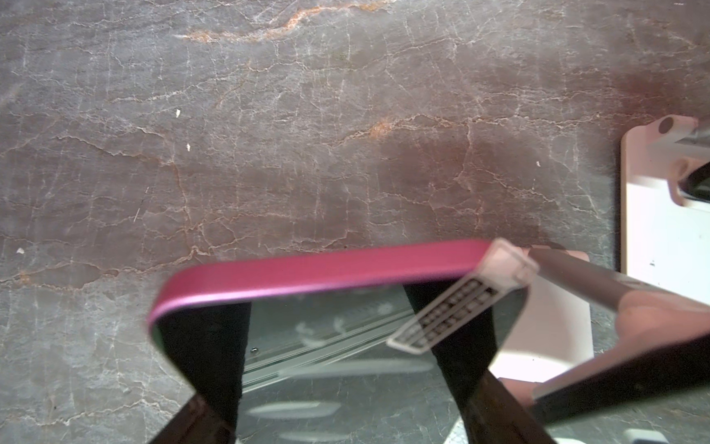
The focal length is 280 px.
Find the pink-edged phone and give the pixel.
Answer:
(320, 271)

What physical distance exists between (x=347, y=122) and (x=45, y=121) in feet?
0.790

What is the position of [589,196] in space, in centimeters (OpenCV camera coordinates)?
(15.2, -1.6, 18.2)

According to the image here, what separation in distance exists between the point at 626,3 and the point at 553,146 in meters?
0.123

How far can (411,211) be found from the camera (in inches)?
7.34

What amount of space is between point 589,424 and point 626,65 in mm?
229

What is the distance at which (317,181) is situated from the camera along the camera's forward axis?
0.193 m

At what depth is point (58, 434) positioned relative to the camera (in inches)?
6.85

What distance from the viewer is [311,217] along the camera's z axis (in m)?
0.189

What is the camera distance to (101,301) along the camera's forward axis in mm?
186

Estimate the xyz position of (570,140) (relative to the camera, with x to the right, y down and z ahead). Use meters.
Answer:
(0.145, -0.052, 0.189)

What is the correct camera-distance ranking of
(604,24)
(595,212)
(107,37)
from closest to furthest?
(595,212) < (604,24) < (107,37)

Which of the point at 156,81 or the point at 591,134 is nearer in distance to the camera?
the point at 591,134

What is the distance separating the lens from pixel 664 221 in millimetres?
170

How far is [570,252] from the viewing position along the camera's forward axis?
0.177 metres

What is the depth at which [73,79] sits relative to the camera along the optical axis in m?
0.217

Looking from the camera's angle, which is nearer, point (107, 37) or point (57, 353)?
point (57, 353)

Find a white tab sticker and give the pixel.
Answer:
(449, 315)

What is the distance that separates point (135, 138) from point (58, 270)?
0.101 m
